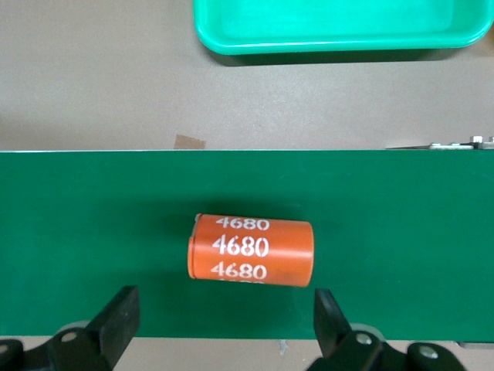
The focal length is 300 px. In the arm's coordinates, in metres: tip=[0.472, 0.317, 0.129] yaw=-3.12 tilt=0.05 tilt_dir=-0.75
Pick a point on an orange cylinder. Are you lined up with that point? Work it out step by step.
Orange cylinder: at (252, 250)
Spot straight below the gripper: (231, 285)
Error right in the picture ≈ 0.013 m
Error up in the picture ≈ 0.023 m
Picture right, in the arm's axes = (cos(yaw), sin(yaw)) = (cos(-3.12), sin(-3.12)) = (-1.000, -0.022)
Picture up, in the arm's axes = (-sin(yaw), cos(yaw)) = (0.022, -1.000)
Move = error right × picture right + error up × picture up = 0.013 × (-1.000, -0.022) + 0.023 × (0.022, -1.000) = (-0.012, -0.023) m
New position = tip + move = (0.472, 0.317) + (-0.012, -0.023) = (0.460, 0.294) m
Length of the move = √((-0.012)² + (-0.023)²) = 0.026 m
Lined up (within 0.02 m)? 0.026 ≥ 0.02, so no
